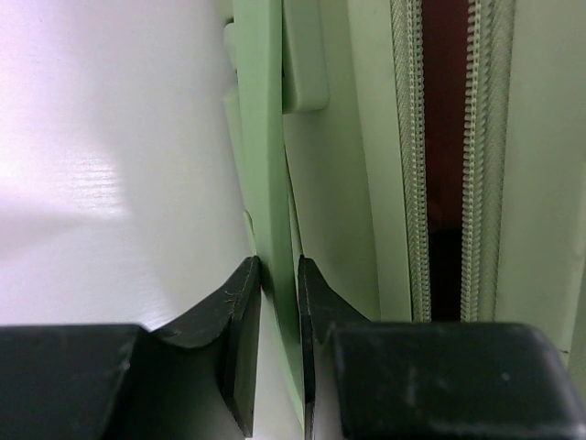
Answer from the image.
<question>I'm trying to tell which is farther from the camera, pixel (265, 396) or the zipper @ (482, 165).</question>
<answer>It's pixel (265, 396).</answer>
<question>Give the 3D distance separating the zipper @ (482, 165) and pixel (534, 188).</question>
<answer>Estimated: 0.7 in.</answer>
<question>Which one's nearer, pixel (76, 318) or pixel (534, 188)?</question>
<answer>Pixel (534, 188), I think.</answer>
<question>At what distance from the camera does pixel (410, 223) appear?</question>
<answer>The depth is 5.5 in.</answer>
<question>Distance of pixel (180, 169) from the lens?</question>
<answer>It's about 6.9 in away.</answer>
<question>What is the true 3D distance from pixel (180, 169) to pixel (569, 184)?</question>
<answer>Roughly 6.1 in in a straight line.</answer>
